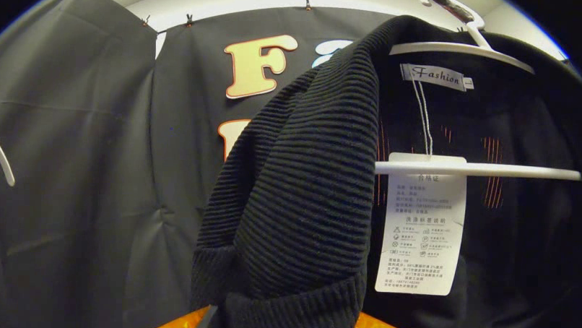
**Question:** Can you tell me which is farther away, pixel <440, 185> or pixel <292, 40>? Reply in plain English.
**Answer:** The more distant is pixel <292, 40>.

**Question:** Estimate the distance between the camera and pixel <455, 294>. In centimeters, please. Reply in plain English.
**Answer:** Looks like 9.3 centimetres.

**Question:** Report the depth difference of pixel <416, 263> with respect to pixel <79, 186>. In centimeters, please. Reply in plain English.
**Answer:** Close to -34.3 centimetres.

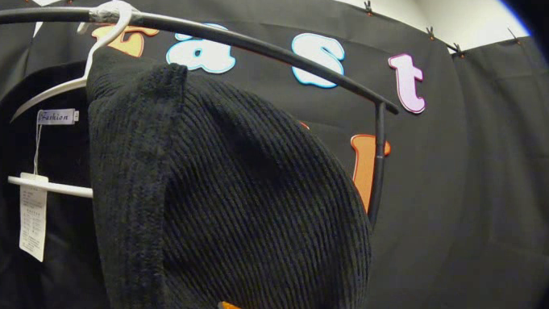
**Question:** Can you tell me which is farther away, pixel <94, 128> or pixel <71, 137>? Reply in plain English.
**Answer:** The more distant is pixel <71, 137>.

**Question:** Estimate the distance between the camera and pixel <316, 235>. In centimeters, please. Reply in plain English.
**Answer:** Looks like 12.6 centimetres.

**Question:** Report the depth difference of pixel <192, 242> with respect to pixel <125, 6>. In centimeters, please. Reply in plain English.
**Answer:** Close to -5.5 centimetres.

